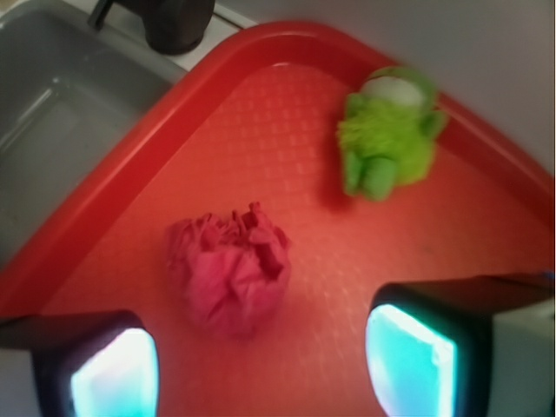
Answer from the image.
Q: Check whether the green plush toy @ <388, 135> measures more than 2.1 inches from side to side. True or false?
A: false
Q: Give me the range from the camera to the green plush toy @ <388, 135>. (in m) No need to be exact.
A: Approximately 0.12 metres.
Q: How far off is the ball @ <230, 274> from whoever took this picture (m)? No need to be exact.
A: Somewhere near 0.09 metres.
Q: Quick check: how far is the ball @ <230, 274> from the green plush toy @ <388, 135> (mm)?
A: It's about 86 millimetres.
